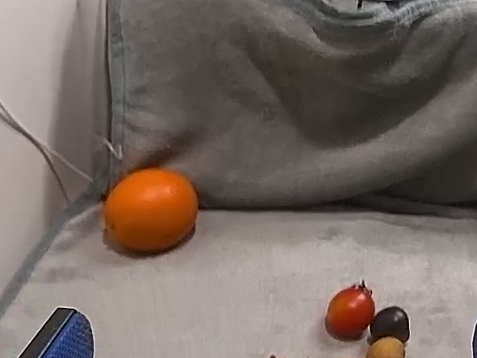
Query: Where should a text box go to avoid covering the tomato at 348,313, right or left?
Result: Left
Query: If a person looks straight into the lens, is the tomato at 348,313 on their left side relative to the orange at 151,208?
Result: Yes
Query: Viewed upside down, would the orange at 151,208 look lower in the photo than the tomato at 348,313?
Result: Yes
